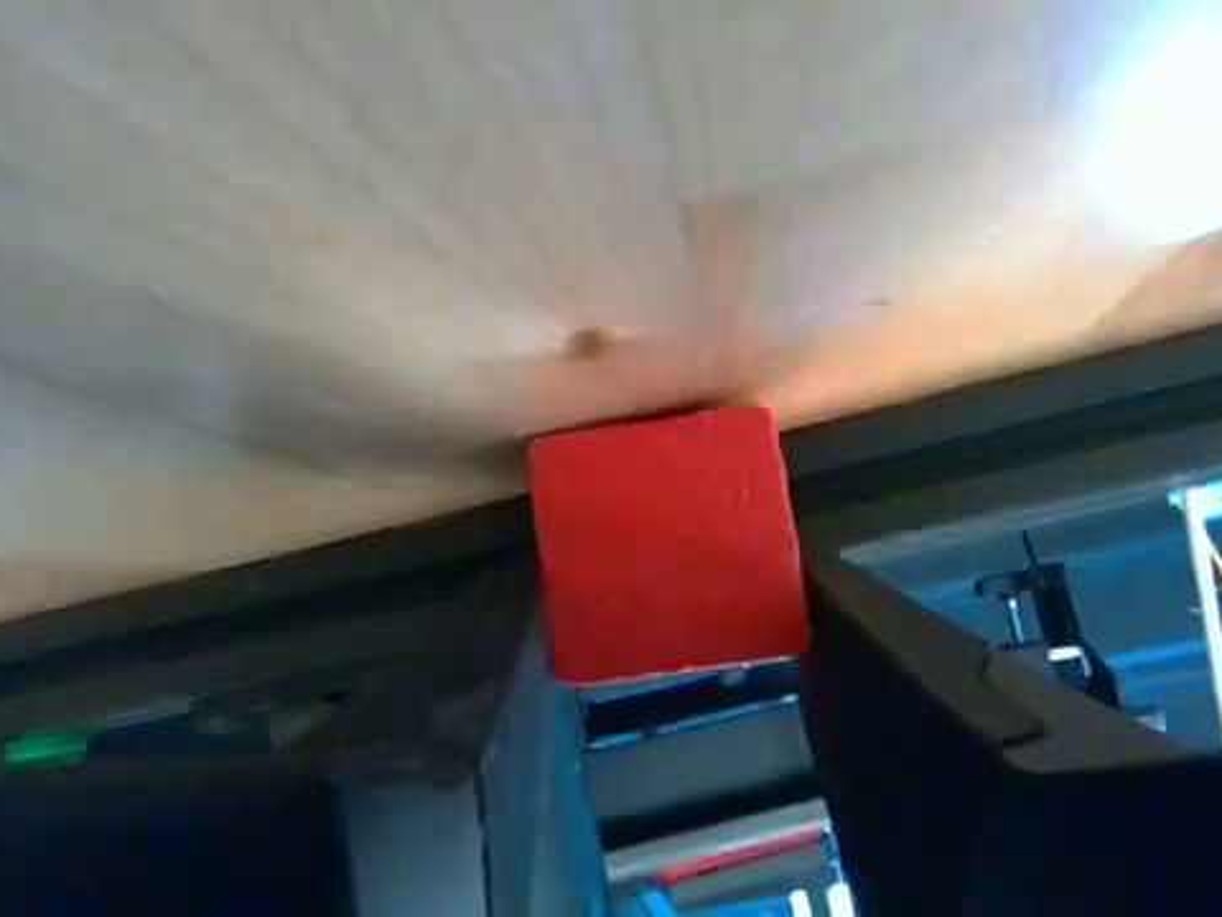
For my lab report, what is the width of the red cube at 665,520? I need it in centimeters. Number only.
2.9
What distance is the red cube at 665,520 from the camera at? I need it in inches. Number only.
3.7
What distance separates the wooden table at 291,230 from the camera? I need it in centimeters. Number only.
4.8
